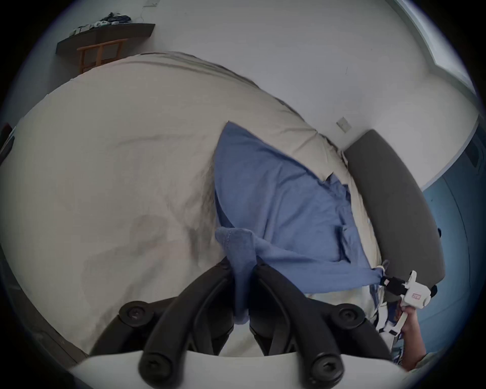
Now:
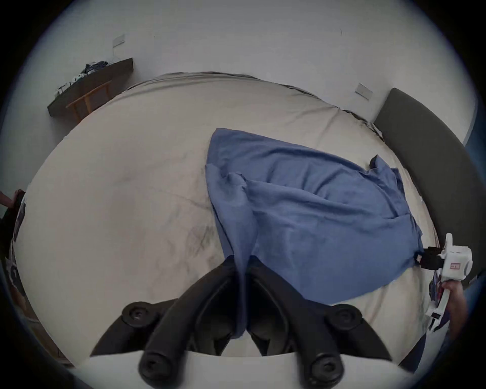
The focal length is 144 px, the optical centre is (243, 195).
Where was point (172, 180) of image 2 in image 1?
[197, 149]
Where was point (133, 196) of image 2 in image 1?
[164, 151]
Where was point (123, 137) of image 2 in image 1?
[148, 100]
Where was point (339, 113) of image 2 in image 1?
[315, 136]
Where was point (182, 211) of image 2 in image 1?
[205, 171]
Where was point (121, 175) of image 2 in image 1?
[151, 132]
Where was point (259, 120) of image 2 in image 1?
[256, 126]
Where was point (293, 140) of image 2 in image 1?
[276, 148]
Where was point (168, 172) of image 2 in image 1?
[193, 142]
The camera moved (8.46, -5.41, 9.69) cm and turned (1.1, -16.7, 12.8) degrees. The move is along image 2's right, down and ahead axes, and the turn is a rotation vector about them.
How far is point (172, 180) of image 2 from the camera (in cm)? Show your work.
Same point in image 1: (197, 149)
Lens distortion: too large to triangulate
Estimated depth ≈ 21.4 cm
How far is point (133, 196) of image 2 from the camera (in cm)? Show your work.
Same point in image 1: (164, 151)
Lens distortion: too large to triangulate
Estimated depth ≈ 18.4 cm
